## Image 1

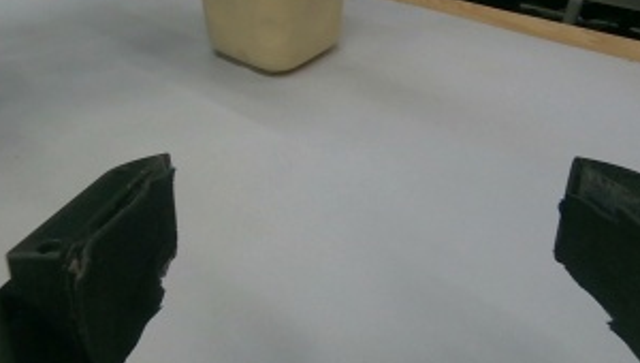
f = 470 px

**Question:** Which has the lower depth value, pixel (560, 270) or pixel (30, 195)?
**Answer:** Pixel (560, 270)

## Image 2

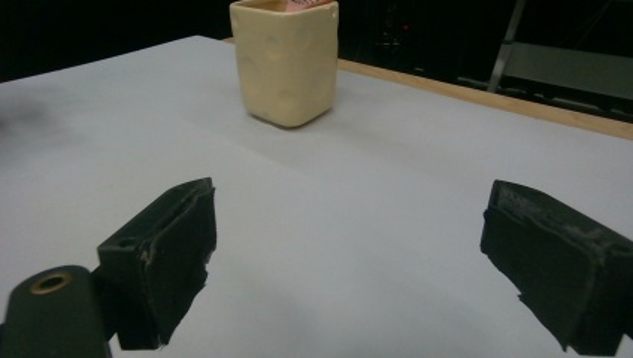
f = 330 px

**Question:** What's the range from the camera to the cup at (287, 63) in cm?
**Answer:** Approx. 28.8cm

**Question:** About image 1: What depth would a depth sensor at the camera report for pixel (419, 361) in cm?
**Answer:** Approx. 17.0cm

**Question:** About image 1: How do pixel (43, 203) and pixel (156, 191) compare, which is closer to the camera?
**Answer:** Pixel (156, 191)

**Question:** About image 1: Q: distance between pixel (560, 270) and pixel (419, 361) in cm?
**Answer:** Approx. 7.8cm

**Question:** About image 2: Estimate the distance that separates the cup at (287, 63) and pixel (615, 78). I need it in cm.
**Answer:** Approx. 159.9cm

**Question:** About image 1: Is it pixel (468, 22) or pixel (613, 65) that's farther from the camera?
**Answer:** Pixel (468, 22)

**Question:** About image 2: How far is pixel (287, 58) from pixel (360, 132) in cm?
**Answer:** Approx. 10.1cm

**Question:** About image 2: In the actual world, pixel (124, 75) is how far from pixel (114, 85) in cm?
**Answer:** Approx. 3.9cm

